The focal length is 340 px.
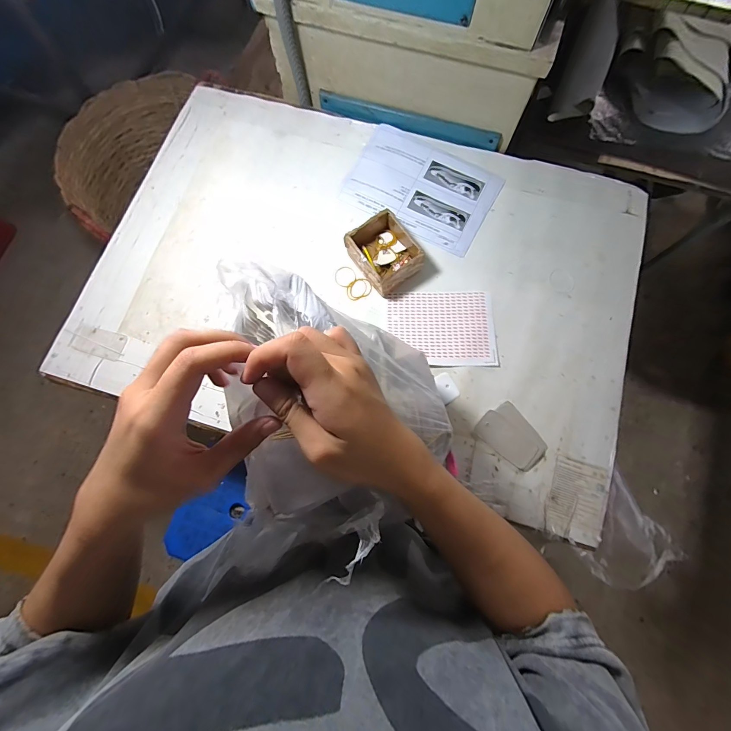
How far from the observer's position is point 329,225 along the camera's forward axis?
692mm

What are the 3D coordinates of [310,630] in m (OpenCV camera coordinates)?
(-0.038, 0.182, 0.237)

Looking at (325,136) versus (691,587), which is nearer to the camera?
(325,136)

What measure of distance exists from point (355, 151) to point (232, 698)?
0.856m

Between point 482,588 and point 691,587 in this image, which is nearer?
point 482,588

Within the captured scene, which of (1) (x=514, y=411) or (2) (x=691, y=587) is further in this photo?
(2) (x=691, y=587)

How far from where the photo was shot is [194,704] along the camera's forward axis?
18.7 centimetres

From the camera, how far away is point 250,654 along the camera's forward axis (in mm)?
212

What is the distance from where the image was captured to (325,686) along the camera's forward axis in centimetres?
20.1

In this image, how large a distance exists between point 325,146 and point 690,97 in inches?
43.65

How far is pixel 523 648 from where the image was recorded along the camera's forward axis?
10.92 inches

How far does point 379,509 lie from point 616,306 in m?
0.658

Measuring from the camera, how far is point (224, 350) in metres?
0.218

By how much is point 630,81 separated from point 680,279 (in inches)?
41.30

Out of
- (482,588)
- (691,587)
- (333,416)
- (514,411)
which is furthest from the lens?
(691,587)

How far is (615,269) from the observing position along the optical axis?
26.59 inches

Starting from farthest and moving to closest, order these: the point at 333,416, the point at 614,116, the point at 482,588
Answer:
the point at 614,116
the point at 482,588
the point at 333,416

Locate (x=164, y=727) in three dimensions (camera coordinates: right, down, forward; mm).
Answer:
(-104, 187, 177)

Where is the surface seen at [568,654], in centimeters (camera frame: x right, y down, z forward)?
(15.6, 22.3, 26.4)

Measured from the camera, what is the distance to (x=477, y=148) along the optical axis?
2.464 ft

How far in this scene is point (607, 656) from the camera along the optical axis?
0.881 feet

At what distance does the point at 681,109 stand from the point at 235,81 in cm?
183.9

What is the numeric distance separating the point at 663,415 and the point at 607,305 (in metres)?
1.075
